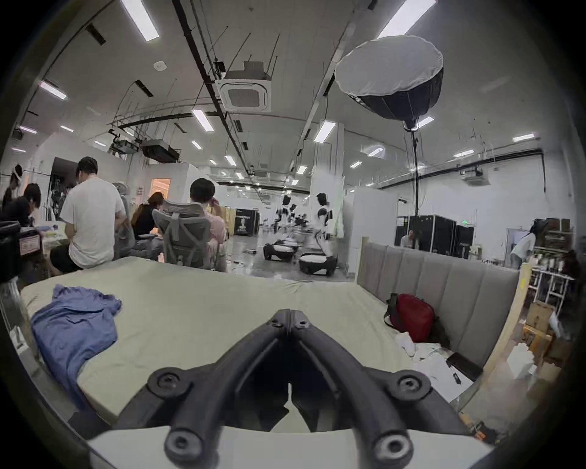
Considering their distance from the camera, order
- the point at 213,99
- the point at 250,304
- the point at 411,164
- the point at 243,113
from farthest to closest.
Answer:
1. the point at 411,164
2. the point at 243,113
3. the point at 213,99
4. the point at 250,304

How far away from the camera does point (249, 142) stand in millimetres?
7338

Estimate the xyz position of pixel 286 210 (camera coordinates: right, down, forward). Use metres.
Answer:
(-0.151, -0.564, 3.954)

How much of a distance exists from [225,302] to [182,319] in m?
0.255

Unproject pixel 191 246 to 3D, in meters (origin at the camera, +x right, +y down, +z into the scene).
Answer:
(-0.828, 0.098, 1.269)

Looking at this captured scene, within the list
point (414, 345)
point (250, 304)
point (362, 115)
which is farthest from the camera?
point (362, 115)

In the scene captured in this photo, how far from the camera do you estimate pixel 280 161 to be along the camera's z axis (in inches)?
323.64

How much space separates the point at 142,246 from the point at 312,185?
18.730ft

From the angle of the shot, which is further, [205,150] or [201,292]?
[205,150]

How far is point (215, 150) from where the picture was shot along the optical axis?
7.061 metres

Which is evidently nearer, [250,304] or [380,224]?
[250,304]

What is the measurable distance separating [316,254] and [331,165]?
13.492 ft

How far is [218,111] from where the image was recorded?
344.1 centimetres

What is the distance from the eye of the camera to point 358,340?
0.563m

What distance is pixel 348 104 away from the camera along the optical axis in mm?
4519

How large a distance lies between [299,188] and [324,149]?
249.6 centimetres

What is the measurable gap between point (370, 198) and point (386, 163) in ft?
18.339

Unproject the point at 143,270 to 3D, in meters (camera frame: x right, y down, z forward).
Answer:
(-1.038, 0.244, 0.895)

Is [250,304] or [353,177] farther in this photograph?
[353,177]

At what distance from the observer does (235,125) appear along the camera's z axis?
633.1 cm

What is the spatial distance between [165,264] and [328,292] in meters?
1.255

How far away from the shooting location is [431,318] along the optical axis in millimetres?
493

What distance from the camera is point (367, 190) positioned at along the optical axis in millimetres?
3131
